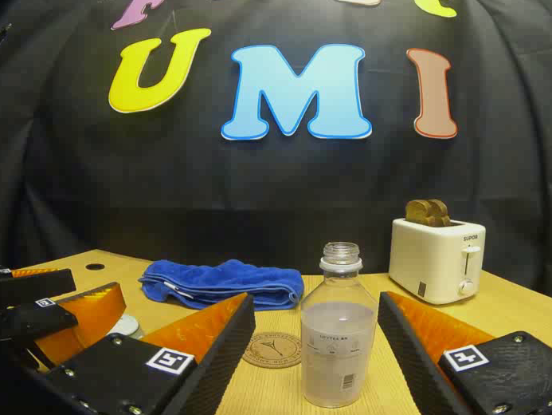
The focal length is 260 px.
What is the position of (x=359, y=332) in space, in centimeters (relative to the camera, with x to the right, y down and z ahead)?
(5.4, 10.0, 15.1)

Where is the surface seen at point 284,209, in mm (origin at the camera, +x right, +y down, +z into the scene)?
(19, 5, 572)

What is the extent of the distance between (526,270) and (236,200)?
88.6cm

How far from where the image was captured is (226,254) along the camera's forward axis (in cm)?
60.8

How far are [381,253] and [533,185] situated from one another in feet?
1.814

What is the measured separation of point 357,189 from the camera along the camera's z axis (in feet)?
1.805

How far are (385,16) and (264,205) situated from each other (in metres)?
0.736

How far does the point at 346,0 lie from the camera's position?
53.0cm

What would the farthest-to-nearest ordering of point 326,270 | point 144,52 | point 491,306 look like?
1. point 144,52
2. point 491,306
3. point 326,270

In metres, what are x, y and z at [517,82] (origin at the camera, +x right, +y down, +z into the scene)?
(0.785, -0.463, 0.455)

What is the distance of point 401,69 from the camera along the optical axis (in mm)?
519

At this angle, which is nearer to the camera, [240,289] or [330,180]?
[240,289]

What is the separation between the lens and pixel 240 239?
596 millimetres

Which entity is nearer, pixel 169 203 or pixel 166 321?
pixel 166 321

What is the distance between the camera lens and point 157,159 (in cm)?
60.6

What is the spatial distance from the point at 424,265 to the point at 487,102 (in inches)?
22.87

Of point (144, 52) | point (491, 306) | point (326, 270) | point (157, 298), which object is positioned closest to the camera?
point (326, 270)

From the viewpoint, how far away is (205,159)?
23.07 inches

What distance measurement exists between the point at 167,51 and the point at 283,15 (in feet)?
1.209

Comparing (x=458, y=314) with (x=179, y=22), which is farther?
(x=179, y=22)

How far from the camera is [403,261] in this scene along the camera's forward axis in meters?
0.462

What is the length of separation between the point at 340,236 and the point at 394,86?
44.6 centimetres

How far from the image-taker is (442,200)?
1.732 ft
